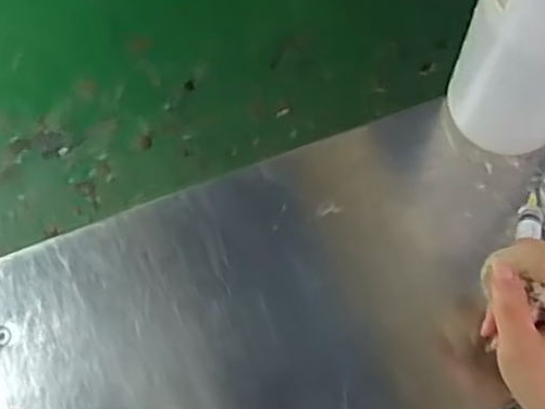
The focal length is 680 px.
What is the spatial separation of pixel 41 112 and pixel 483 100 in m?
0.349

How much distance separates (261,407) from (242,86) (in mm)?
273

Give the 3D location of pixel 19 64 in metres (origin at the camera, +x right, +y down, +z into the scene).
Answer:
(-0.214, -0.118, 0.603)

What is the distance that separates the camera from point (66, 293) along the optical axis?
0.478 metres

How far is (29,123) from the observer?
568 millimetres

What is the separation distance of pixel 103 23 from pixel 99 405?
0.345 meters

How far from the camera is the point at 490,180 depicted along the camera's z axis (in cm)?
51.6

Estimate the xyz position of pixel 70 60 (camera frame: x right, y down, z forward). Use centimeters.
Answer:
(-17.2, -12.2, 60.3)

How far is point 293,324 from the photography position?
0.471 meters

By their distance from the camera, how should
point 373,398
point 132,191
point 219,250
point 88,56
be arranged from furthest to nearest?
point 88,56, point 132,191, point 219,250, point 373,398

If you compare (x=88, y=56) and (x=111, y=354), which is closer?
(x=111, y=354)

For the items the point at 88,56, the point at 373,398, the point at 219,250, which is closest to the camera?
the point at 373,398

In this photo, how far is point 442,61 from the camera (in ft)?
1.929

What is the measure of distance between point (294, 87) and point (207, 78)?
7.4cm

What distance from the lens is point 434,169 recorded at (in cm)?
52.7

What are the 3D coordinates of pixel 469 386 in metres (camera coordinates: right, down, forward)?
(0.141, 0.131, 0.473)

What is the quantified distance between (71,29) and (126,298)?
27.4 cm

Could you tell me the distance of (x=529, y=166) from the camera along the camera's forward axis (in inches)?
20.51

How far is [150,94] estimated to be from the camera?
0.579m

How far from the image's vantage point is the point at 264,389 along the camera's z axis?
449mm

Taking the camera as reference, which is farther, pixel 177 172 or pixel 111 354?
pixel 177 172

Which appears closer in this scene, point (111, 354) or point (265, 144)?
point (111, 354)

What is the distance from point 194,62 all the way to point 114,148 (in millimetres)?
104
